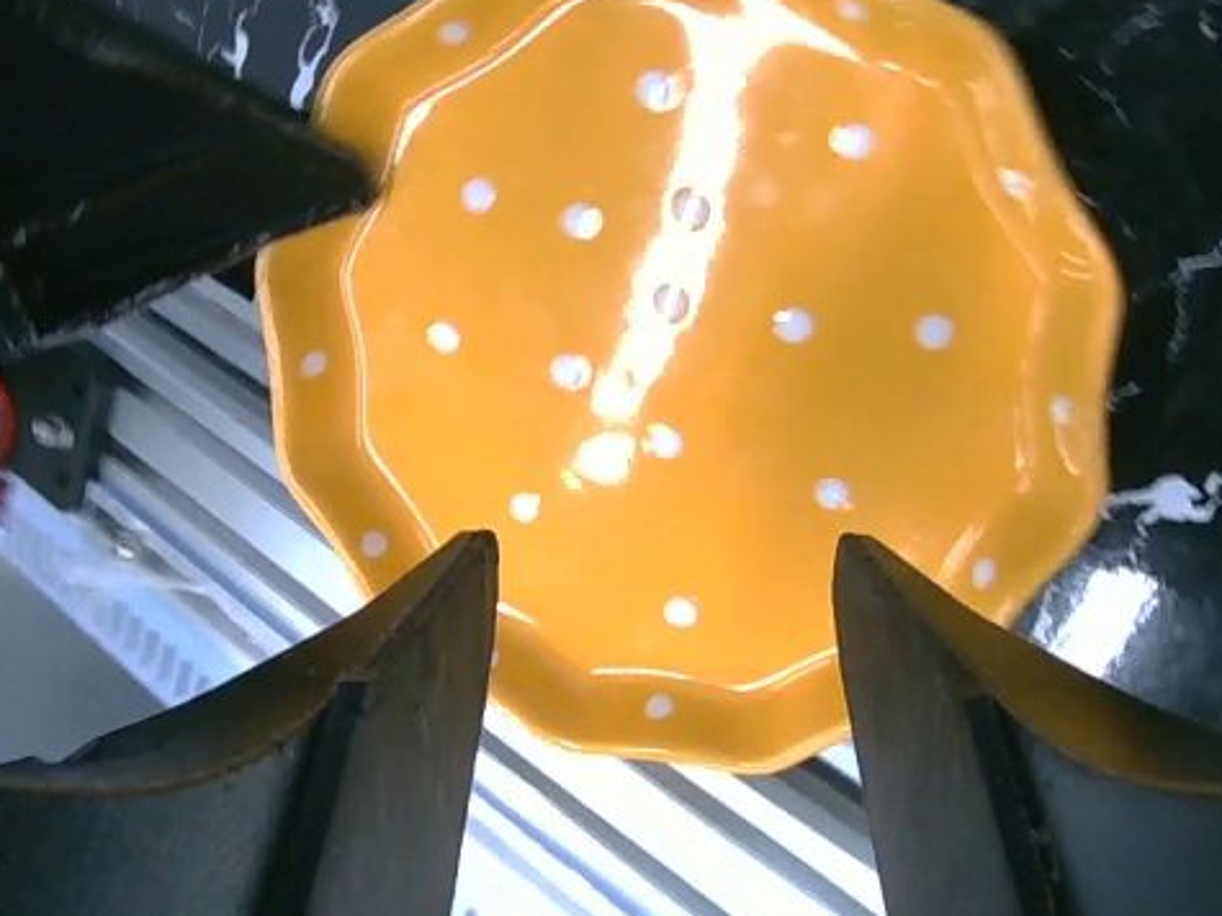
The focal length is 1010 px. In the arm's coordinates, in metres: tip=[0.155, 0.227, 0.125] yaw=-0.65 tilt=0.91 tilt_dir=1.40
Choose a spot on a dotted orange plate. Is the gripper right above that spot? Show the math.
Dotted orange plate: pixel (724, 281)
Where the gripper would land: (873, 479)
Error right in the image ≈ -0.030 m
Error up in the image ≈ 0.045 m
Image right, in the arm's axes = (cos(yaw), sin(yaw)) = (cos(-0.65), sin(-0.65)) = (0.796, -0.605)
Image up, in the arm's axes = (-sin(yaw), cos(yaw)) = (0.605, 0.796)
Move = error right × image right + error up × image up = -0.030 × (0.796, -0.605) + 0.045 × (0.605, 0.796) = (0.003, 0.054) m
Target = tip + move = (0.155, 0.227) + (0.003, 0.054) = (0.158, 0.281) m
Distance to move = √(0.003² + 0.054²) = 0.054 m
Lined up (within 0.02 m)? 0.054 ≥ 0.02, so no
